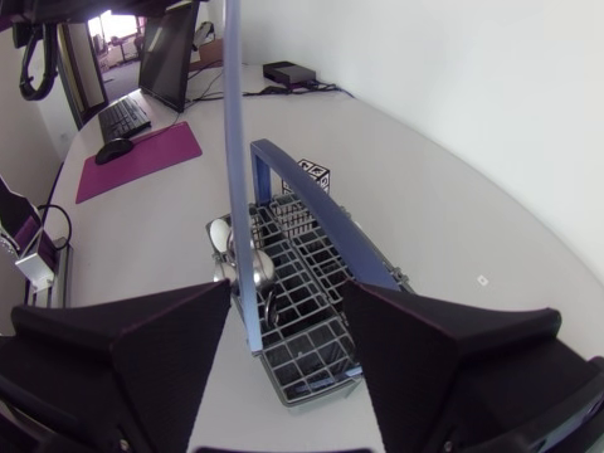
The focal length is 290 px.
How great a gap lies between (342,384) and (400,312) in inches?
6.03

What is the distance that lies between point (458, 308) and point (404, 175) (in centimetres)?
55.2

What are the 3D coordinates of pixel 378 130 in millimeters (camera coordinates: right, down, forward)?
(208, -258, 725)

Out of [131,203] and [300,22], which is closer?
[131,203]

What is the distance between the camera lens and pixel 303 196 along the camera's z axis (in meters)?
0.20

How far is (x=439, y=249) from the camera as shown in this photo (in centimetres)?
43.4

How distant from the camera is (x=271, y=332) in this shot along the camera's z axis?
22.3 centimetres

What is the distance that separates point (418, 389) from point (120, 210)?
0.61m

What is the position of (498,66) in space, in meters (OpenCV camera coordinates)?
(0.426, -0.332, 0.430)

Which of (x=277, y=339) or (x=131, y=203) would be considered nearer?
(x=277, y=339)

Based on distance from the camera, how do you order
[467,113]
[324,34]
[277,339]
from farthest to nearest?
[324,34] > [467,113] > [277,339]

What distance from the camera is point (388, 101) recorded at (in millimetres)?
781

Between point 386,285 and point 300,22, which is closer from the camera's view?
point 386,285

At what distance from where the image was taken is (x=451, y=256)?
1.392 ft

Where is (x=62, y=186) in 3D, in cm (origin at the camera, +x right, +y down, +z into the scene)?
(-66.5, -10.1, 58.4)

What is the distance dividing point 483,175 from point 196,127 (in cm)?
78.6

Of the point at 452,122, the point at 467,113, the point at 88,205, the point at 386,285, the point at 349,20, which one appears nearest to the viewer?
the point at 386,285

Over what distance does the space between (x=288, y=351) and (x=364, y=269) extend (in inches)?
4.08

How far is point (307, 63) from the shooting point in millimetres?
1058

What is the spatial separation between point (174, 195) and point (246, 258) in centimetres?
47.2

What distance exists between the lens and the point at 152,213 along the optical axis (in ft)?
1.64

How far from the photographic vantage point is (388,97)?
77.5 cm

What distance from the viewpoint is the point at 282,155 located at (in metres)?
0.23
